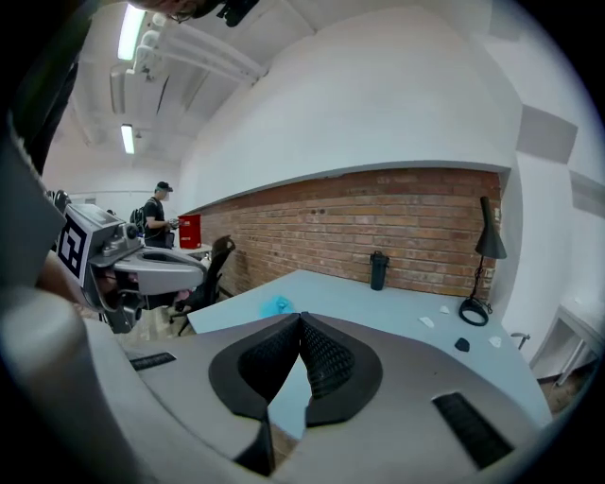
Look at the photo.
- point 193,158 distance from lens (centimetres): 230.6
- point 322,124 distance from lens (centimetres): 70.8
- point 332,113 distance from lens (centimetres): 66.3
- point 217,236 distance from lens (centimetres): 200.2
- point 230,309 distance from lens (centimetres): 54.4
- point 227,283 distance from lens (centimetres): 198.3
